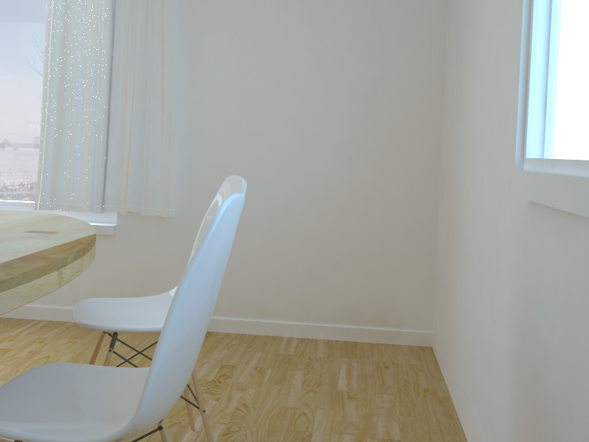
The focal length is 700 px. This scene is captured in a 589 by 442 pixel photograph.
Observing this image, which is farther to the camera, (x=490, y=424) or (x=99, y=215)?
(x=99, y=215)

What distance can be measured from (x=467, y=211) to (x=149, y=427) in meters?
1.70

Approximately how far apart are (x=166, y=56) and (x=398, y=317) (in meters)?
1.82

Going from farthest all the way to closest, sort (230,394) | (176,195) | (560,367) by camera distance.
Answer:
1. (176,195)
2. (230,394)
3. (560,367)

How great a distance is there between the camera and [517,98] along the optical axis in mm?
1684

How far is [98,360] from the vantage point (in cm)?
322

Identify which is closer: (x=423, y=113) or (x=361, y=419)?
(x=361, y=419)

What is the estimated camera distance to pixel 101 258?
3826 millimetres

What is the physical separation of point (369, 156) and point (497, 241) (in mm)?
1594

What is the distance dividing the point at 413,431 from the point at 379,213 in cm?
134

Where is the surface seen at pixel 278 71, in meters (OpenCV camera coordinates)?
(-0.08, -0.78, 3.64)

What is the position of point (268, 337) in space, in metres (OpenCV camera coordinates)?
(-0.14, 0.61, 3.74)

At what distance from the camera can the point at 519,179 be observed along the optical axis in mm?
1636

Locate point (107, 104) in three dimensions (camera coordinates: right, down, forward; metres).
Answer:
(-0.98, -0.61, 3.64)

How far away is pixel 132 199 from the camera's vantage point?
3646 mm

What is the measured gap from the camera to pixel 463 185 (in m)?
2.80

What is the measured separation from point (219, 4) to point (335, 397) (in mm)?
2069

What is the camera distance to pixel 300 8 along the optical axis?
142 inches

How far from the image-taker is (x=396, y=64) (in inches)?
141

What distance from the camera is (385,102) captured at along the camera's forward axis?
3.61 metres

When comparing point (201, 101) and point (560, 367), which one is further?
point (201, 101)

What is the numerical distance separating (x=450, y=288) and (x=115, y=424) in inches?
79.0

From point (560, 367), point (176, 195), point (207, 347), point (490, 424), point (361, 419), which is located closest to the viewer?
point (560, 367)
